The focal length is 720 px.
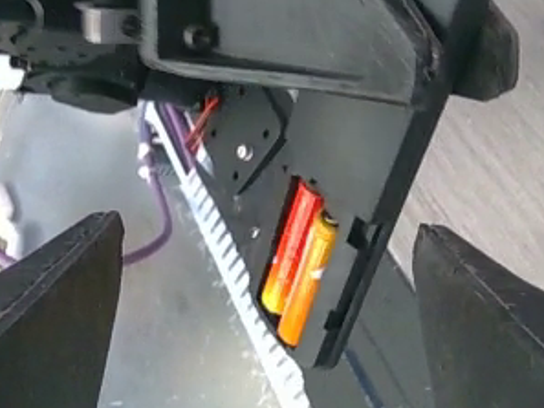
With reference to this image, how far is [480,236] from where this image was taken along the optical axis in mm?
350

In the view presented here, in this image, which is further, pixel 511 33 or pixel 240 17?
pixel 240 17

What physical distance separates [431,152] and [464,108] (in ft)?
0.097

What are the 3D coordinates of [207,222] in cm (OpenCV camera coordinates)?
(-4.5, 1.2, 51.5)

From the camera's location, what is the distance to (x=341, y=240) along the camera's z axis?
0.570 ft

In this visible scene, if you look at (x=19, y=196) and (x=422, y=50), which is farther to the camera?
(x=19, y=196)

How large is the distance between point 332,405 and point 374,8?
32.2cm

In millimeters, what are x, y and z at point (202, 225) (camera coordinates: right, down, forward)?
(-50, 15, 521)

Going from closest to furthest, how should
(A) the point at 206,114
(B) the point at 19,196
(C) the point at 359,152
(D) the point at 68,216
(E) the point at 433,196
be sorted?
1. (C) the point at 359,152
2. (E) the point at 433,196
3. (A) the point at 206,114
4. (D) the point at 68,216
5. (B) the point at 19,196

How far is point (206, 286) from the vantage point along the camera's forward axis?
0.514 m

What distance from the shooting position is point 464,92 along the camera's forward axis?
0.149m

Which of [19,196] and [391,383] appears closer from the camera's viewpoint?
[391,383]

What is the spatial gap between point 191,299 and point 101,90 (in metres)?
0.177

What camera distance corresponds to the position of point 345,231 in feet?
0.566

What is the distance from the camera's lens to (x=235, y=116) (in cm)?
48.2

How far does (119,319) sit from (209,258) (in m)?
0.138

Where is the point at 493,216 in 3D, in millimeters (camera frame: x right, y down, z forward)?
(106, 6, 345)

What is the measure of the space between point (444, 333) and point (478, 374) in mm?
21

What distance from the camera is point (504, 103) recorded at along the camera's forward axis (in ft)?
1.111

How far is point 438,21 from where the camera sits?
13.7 centimetres

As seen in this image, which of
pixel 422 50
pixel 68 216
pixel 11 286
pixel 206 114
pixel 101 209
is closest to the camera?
pixel 11 286

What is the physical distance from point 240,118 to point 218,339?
6.01 inches

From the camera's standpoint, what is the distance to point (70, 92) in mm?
412
